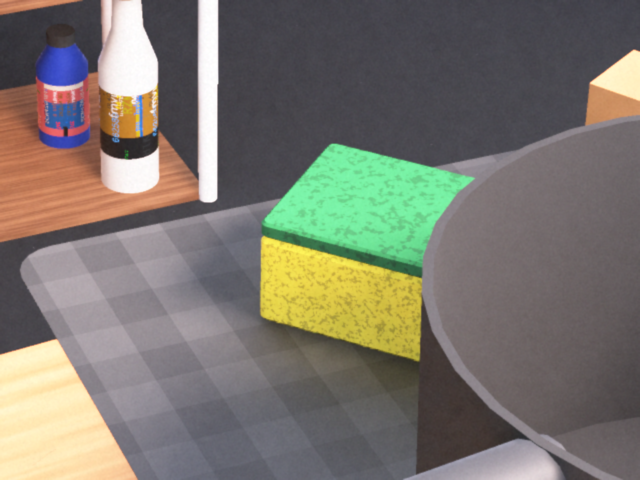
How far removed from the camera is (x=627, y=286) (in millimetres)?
703

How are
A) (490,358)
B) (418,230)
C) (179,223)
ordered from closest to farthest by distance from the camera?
(490,358)
(418,230)
(179,223)

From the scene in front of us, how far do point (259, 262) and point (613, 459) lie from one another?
0.16 meters

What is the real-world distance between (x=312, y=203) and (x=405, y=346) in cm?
5.8

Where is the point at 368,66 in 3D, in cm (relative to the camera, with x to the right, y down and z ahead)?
(5.6, -20.0, 258.9)

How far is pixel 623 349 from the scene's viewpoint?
715 mm

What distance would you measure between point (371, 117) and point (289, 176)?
158mm

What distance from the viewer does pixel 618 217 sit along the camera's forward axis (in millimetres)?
688

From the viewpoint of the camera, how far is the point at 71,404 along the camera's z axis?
737 mm

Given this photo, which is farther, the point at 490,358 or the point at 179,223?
the point at 179,223

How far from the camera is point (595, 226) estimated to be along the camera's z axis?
0.69 metres

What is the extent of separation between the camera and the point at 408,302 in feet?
2.45

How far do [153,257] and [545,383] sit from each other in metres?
0.17

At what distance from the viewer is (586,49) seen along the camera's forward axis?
263.9 cm

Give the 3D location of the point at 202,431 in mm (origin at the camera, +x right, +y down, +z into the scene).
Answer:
(-38, 62, 726)

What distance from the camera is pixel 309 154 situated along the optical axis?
7.936 feet

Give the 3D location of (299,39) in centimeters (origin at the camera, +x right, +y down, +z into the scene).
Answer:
(-2.4, -23.5, 264.0)

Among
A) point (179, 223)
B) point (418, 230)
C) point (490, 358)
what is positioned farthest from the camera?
point (179, 223)

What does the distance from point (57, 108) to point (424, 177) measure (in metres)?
1.63

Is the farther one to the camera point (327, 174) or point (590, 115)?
point (590, 115)

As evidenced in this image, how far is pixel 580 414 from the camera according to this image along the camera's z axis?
723 mm

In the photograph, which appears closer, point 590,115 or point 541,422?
point 541,422

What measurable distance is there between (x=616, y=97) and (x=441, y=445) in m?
0.29
